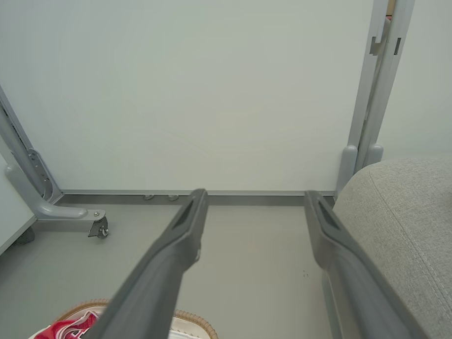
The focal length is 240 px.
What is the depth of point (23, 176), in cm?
65.6
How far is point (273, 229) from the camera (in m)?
0.738
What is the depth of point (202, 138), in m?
0.691
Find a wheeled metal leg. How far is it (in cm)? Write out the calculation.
Position in the image: (49, 212)
Edges: (13, 185), (107, 233)
Span in pixels = sqrt((107 - 13)^2 + (233 - 185)^2) = 106 px
Actual span ≈ 28.3 cm
Distance = focal length * actual span / span in pixels = 240 * 28.3 / 106 = 64.1 cm
